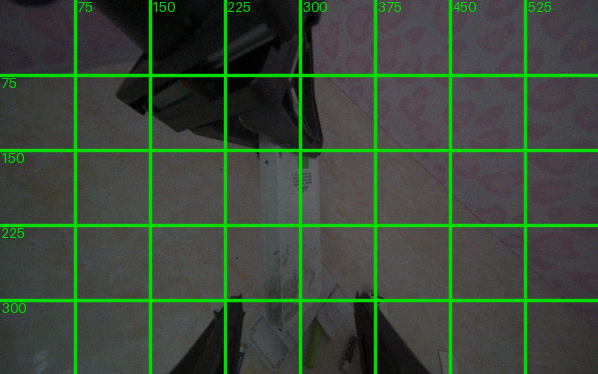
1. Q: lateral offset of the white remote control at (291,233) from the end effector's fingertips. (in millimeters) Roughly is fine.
2 left
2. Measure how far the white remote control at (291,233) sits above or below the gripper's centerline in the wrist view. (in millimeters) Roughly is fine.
3 up
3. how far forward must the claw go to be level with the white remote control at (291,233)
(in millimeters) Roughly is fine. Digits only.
45
